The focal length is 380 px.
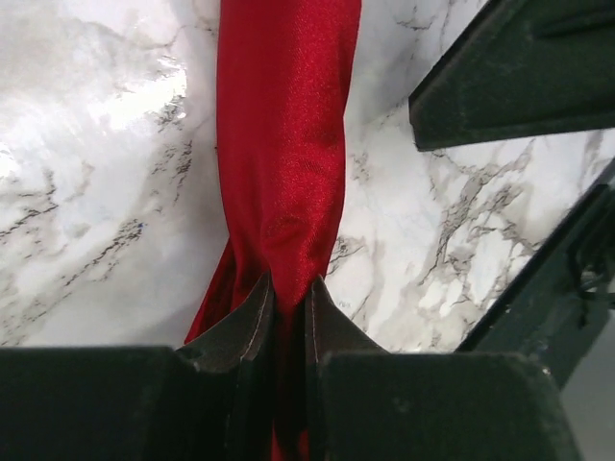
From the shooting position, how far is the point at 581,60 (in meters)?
0.087

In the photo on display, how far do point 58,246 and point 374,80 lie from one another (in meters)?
0.158

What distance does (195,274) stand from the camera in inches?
5.84

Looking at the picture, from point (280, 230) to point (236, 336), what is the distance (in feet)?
0.127

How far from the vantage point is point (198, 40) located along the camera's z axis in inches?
5.60

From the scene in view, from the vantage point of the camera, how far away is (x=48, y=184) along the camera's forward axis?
0.393 ft

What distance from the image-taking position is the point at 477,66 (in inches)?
3.65

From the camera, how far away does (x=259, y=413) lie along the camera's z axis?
0.233 ft

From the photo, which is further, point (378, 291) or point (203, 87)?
point (378, 291)

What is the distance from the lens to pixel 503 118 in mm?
96

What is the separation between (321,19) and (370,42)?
0.284 feet

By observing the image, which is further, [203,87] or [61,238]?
[203,87]

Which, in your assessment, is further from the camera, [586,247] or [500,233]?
[586,247]

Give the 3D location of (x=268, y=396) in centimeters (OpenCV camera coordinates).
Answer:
(-0.9, 3.6, 8.4)

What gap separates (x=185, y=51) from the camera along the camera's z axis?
14.0 cm

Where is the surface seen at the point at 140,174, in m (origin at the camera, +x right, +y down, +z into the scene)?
(-0.061, -0.022, 0.135)

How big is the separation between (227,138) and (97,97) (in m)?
0.044

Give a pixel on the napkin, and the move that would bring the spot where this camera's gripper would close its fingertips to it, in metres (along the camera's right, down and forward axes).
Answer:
(283, 144), offset (-0.001, -0.046, -0.036)
